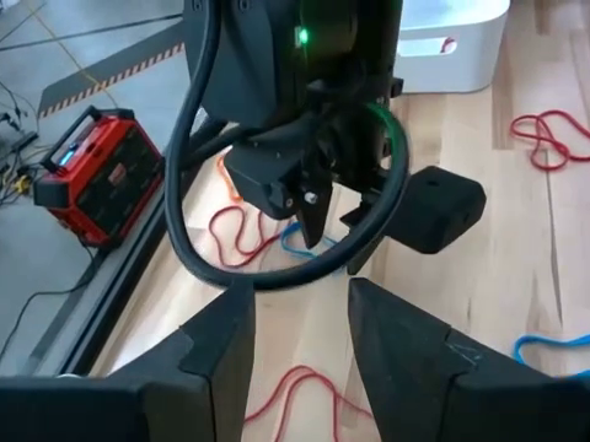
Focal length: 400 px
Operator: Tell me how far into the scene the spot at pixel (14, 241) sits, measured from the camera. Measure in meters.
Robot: 1.943 meters
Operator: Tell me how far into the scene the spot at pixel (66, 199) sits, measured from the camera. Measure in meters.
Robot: 1.425 meters
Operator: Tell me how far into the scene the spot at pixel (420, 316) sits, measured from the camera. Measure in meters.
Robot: 0.082 meters
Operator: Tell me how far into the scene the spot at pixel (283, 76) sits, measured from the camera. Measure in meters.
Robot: 0.166 meters
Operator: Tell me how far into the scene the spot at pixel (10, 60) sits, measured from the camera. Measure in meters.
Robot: 3.690 meters
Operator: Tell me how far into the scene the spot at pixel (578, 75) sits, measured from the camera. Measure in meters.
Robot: 0.412 meters
